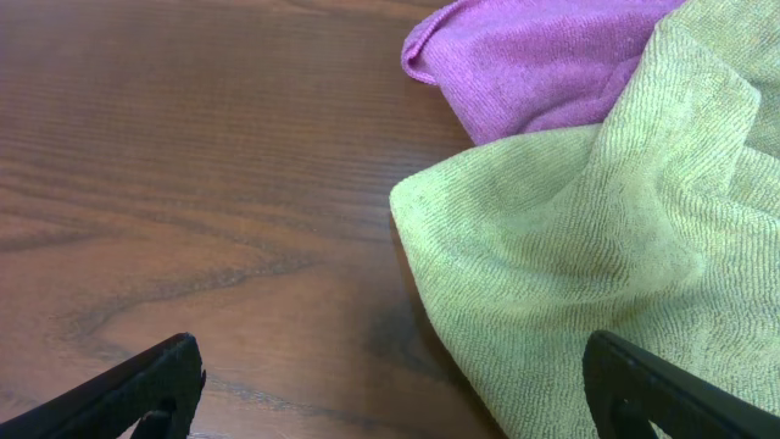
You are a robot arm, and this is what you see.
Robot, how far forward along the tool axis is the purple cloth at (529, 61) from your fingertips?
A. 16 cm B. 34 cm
A.

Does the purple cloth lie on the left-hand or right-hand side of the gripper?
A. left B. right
B.

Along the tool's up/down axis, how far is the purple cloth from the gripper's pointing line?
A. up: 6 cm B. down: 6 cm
A.

